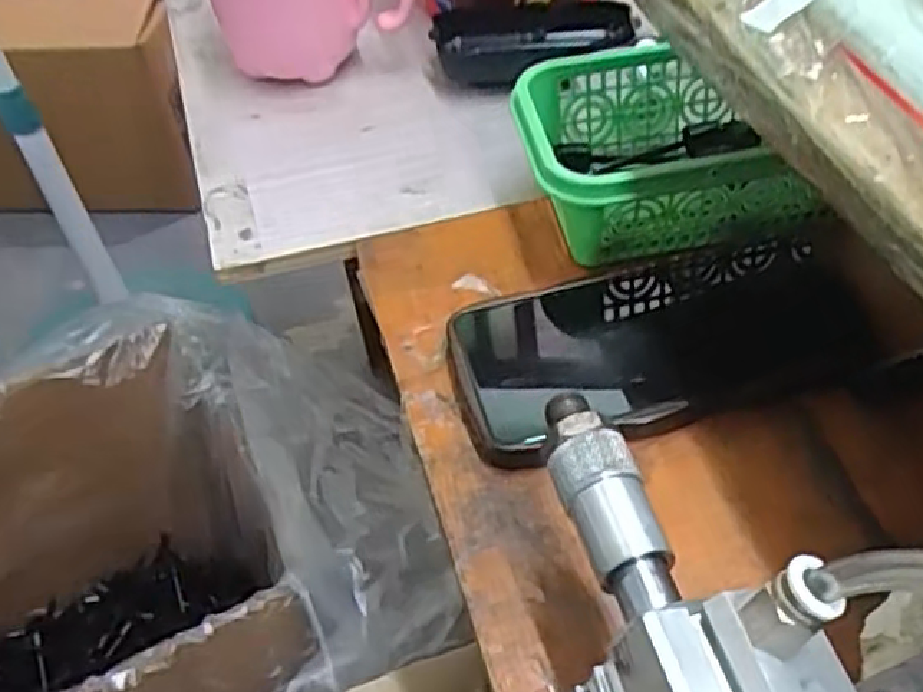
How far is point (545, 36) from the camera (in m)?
0.489
